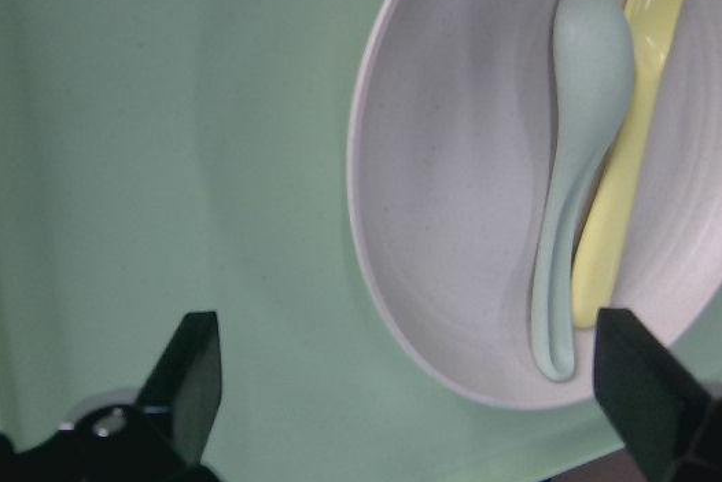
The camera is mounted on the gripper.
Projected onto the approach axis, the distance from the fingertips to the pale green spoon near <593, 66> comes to 7.4 cm.
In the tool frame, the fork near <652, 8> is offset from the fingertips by 9.6 cm right, 8.2 cm up and 10.3 cm forward.
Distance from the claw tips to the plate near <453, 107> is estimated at 8.5 cm.
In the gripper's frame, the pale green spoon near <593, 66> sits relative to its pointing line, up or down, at 6.2 cm up.
